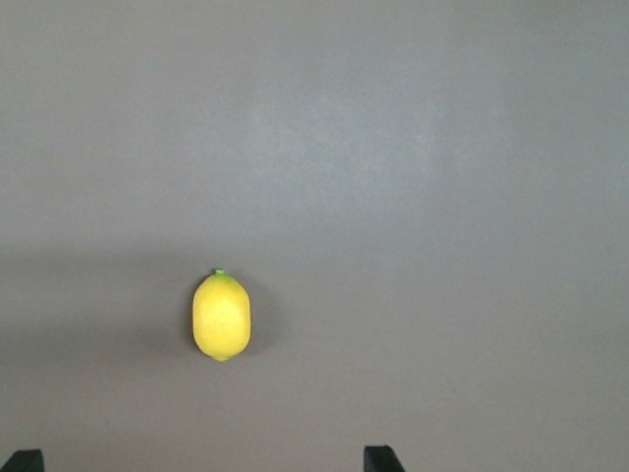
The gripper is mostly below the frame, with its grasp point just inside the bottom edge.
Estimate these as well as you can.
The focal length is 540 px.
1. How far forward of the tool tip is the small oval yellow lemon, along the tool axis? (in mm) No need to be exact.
Approx. 371 mm.
